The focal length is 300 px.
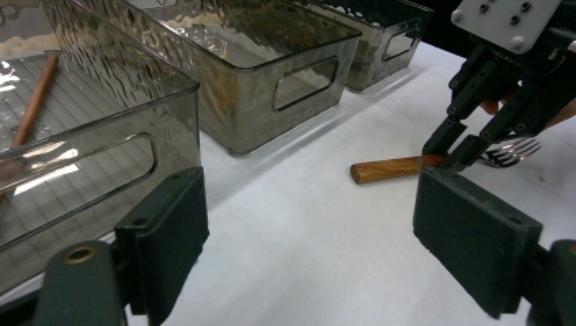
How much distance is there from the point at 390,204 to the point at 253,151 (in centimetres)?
11.7

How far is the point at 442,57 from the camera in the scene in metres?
0.484

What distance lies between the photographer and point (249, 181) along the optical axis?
22.1 centimetres

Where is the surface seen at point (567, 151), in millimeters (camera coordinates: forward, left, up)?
(322, -307, 13)

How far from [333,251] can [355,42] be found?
18.9 cm

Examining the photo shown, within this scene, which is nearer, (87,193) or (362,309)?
(362,309)

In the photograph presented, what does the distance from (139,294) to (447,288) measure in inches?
7.04

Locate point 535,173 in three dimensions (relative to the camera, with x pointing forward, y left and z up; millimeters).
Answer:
(283, -240, -9)

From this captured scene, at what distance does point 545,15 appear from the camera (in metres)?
0.161

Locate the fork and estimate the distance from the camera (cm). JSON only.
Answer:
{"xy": [394, 167], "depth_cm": 24.0}

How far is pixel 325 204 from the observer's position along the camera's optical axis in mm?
216

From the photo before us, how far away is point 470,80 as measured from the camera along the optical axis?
0.239 m

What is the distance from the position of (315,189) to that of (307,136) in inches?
2.60

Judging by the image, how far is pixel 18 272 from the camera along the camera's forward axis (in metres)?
0.139

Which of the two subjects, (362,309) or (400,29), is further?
(400,29)

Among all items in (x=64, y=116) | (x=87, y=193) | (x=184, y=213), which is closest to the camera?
(x=184, y=213)

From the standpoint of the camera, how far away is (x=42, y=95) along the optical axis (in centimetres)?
24.9

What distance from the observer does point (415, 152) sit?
0.279 m
